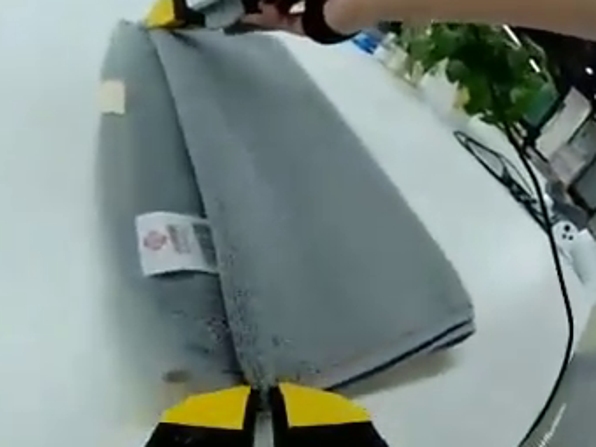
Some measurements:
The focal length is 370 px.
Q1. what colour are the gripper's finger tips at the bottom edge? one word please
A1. yellow

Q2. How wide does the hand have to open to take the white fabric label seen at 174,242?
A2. About 31 mm.

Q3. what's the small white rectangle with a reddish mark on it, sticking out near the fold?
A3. it's a label attached to the folded cloth.

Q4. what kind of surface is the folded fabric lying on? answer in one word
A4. table

